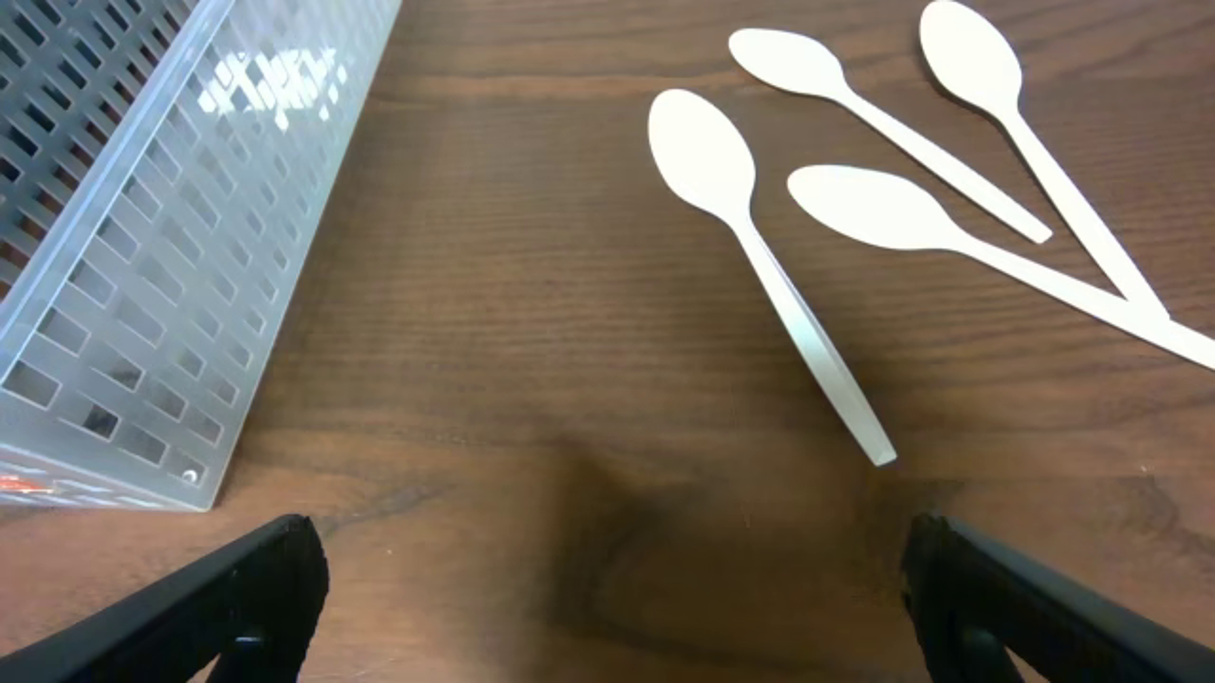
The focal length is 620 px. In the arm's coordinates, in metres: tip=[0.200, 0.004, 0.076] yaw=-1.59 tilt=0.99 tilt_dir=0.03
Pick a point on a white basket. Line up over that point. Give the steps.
White basket: at (162, 205)
Going straight down, the gripper lands at: (623, 634)
Gap right in the picture ≈ -0.126 m
Gap up in the picture ≈ 0.100 m
Picture right, in the arm's axes = (cos(yaw), sin(yaw)) = (cos(-1.59), sin(-1.59)) = (-0.019, -1.000)
Picture up, in the arm's axes = (-sin(yaw), cos(yaw)) = (1.000, -0.019)
Move = gap right × picture right + gap up × picture up = -0.126 × (-0.019, -1.000) + 0.100 × (1.000, -0.019) = (0.102, 0.124) m
New position = tip + move = (0.200, 0.004) + (0.102, 0.124) = (0.302, 0.128) m
Length of the move = √(0.102² + 0.124²) = 0.161 m
Already lined up (within 0.02 m)? 0.161 ≥ 0.02, so no
